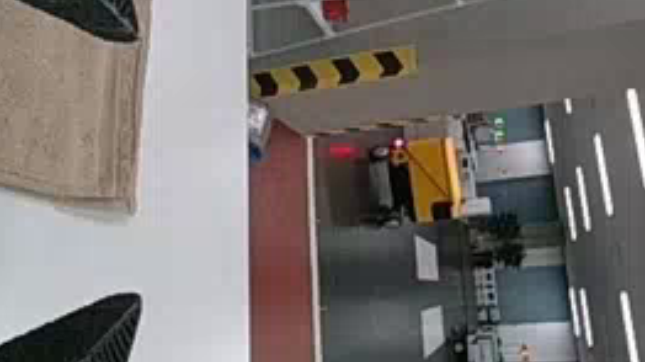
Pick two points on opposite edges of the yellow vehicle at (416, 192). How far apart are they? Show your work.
Physical size ≈ 72.6 cm
Edges: (410, 142), (421, 223)
Size in the image = √((421 - 410)² + (223 - 142)²) = 82 px
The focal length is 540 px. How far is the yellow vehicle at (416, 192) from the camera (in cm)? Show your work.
Depth = focal length · physical size / size in the image = 540 · 72.6 / 82 = 478.1 cm
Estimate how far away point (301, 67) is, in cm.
234.4
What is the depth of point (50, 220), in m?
0.331
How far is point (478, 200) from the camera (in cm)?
911.1
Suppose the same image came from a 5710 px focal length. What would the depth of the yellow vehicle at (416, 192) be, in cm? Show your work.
Depth = focal length · physical size / size in the image = 5710 · 72.6 / 82 = 5055.4 cm
